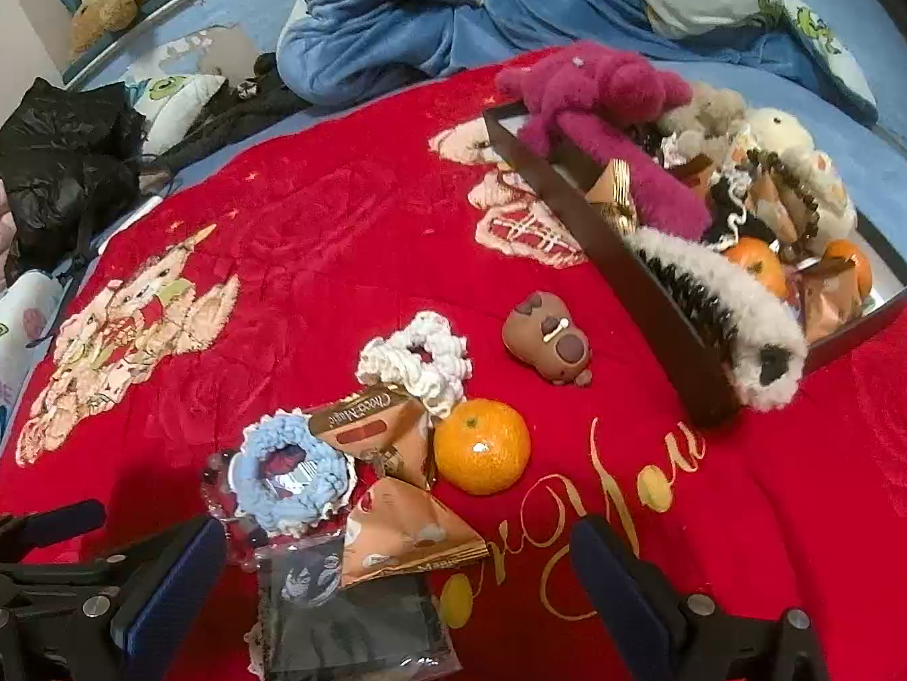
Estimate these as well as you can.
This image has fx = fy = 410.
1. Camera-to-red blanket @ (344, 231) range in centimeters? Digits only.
31.8
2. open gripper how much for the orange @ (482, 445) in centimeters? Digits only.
3.8
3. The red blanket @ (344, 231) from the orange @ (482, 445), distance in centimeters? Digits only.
23.9
